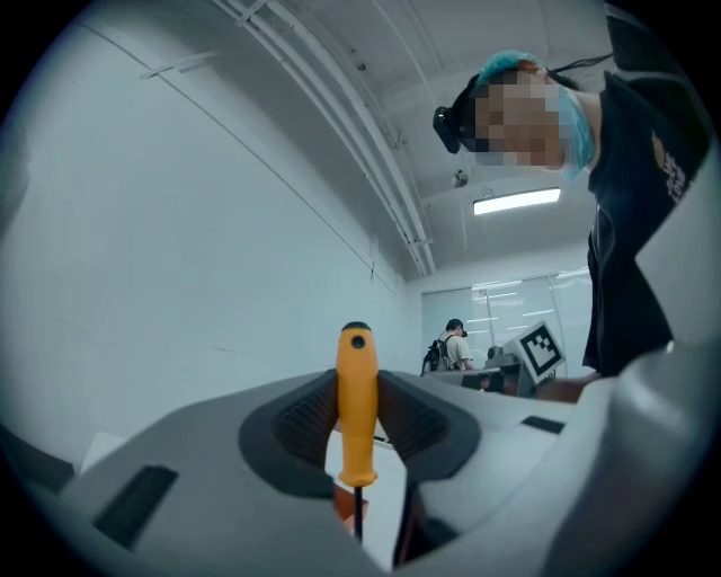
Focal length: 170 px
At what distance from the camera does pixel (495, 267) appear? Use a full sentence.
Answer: Looking through the camera, pixel (495, 267) is about 7.9 feet away.
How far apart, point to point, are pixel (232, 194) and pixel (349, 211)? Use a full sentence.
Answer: A string stretched from pixel (232, 194) to pixel (349, 211) would measure 4.2 feet.
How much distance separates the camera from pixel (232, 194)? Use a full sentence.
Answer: Along the camera's viewing axis, pixel (232, 194) is 2.3 feet out.
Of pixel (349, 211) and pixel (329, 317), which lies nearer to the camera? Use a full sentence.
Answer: The nearer to the camera, of pixel (349, 211) and pixel (329, 317), is pixel (329, 317).
